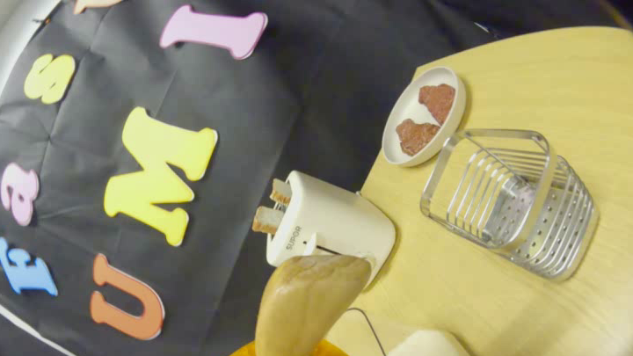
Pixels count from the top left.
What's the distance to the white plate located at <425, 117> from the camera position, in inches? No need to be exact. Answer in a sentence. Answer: The white plate located at <425, 117> has a depth from the camera of 19 inches.
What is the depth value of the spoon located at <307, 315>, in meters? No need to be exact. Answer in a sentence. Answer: The distance between the lens and the spoon located at <307, 315> is 0.08 meters.
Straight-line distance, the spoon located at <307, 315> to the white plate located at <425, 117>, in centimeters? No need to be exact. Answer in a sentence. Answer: The distance from the spoon located at <307, 315> to the white plate located at <425, 117> is 49 centimeters.
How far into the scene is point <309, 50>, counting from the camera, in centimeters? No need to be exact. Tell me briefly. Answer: The range from the camera to point <309, 50> is 65 centimeters.
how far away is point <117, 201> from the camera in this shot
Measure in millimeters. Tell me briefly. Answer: Looking through the camera, point <117, 201> is about 663 millimeters away.
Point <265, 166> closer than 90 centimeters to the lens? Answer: Yes
